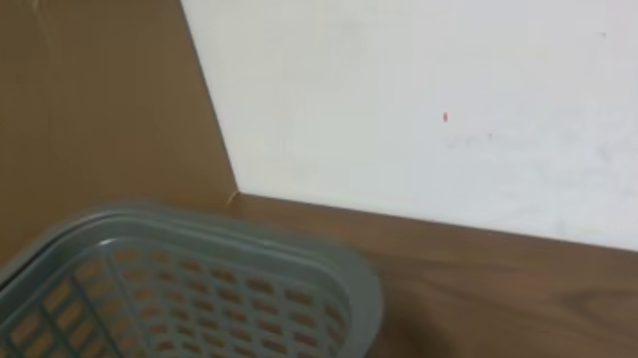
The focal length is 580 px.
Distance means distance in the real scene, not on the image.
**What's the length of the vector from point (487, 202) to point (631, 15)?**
27.5 cm

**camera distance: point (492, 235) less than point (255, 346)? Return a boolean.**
false

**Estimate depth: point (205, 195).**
86.4 cm

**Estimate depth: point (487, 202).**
76.6 cm

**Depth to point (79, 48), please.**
62.7 cm

